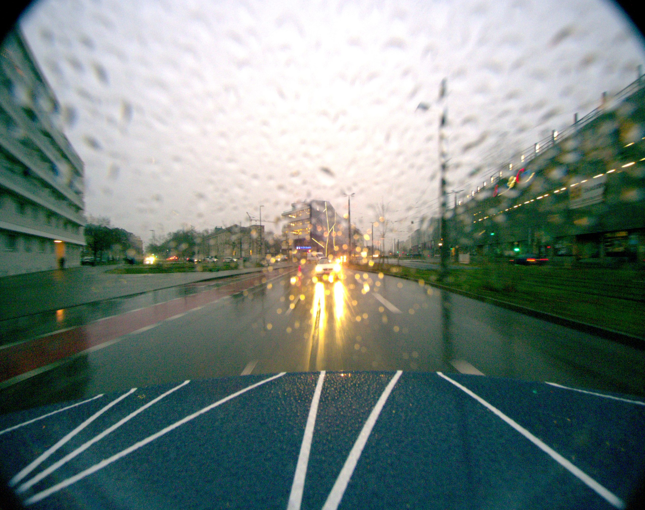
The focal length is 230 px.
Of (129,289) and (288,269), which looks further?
(288,269)

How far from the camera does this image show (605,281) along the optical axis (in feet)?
41.8

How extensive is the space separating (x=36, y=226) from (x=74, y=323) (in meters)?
26.9

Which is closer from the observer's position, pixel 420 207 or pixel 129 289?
pixel 129 289

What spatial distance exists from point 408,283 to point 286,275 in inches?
421

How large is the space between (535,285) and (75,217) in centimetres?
5104

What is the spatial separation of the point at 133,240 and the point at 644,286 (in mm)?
97661

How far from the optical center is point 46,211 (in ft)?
81.1

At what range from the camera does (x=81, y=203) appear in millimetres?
35390

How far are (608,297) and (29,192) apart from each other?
1503 inches

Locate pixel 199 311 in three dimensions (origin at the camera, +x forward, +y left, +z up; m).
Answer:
(7.28, 3.99, -1.74)

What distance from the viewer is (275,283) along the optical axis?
47.2ft

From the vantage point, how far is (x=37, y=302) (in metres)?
9.10

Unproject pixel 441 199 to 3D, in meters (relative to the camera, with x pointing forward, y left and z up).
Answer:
(10.91, -5.66, 2.81)

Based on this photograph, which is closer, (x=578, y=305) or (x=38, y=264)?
(x=578, y=305)

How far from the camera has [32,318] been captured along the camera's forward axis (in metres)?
7.22

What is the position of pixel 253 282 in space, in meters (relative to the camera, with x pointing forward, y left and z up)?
(15.17, 4.74, -1.68)

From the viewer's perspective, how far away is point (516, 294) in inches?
293

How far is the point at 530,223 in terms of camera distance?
165 ft

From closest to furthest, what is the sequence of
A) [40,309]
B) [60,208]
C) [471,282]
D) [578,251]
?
[40,309] → [471,282] → [60,208] → [578,251]

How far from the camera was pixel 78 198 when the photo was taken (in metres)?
33.6

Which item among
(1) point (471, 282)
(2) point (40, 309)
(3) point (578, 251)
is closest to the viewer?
(2) point (40, 309)

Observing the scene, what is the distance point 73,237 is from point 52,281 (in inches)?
1043
